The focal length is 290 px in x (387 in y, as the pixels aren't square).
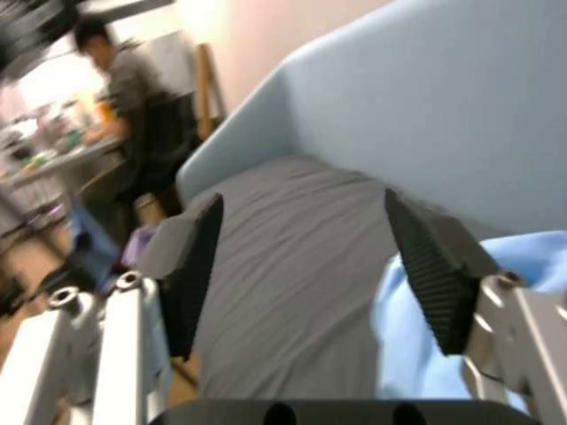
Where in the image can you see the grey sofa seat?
(292, 266)

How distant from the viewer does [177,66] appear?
4.55 meters

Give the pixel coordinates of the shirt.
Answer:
(425, 346)
